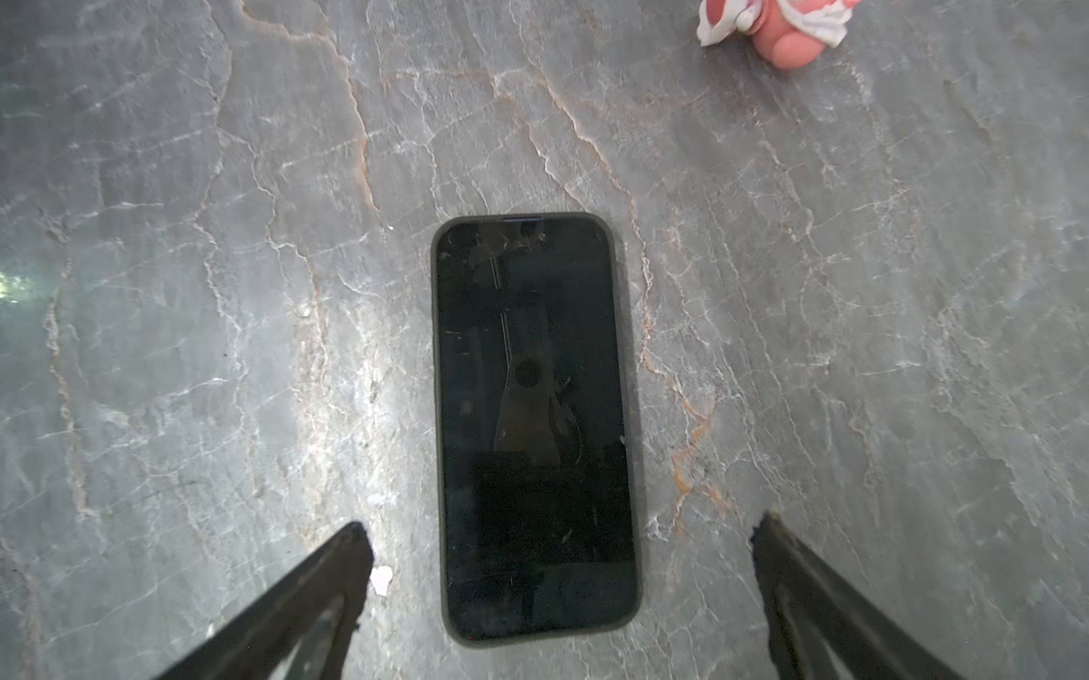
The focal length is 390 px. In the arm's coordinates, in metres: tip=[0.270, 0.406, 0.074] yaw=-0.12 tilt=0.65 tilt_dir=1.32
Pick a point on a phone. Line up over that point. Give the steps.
Phone: at (534, 424)
Spot straight below the gripper: (540, 494)
Error right in the image: about -0.002 m
Error up in the image: about 0.024 m
Image right, in the arm's axes = (cos(yaw), sin(yaw)) = (cos(-0.12), sin(-0.12)) = (0.993, -0.120)
Image up, in the arm's axes = (-sin(yaw), cos(yaw)) = (0.120, 0.993)
Move = error right * image right + error up * image up = -0.002 * (0.993, -0.120) + 0.024 * (0.120, 0.993) = (0.001, 0.024) m
New position = tip + move = (0.270, 0.406) + (0.001, 0.024) = (0.271, 0.430) m
Length of the move = sqrt(0.001^2 + 0.024^2) = 0.024 m
Lined up to begin with (within 0.02 m)? 0.024 >= 0.02, so no
